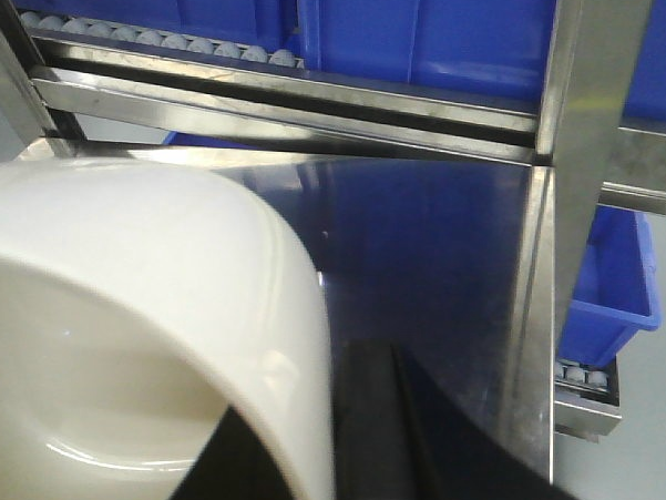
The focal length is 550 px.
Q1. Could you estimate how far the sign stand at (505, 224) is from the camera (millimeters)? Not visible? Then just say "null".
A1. null

Q2. I'm trying to figure out how much farther back the surface at (582, 276) is than the surface at (201, 407). Any idea (millimeters)?
A2. 1089mm.

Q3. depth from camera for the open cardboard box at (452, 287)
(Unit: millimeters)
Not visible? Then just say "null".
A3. null

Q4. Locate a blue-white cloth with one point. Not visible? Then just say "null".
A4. null

Q5. Say the depth of the surface at (358, 167). (Unit: millimeters)
A5. 555mm.

Q6. Does this frame include the roller level? Write 1 for yes and 0 for no.
A6. 1

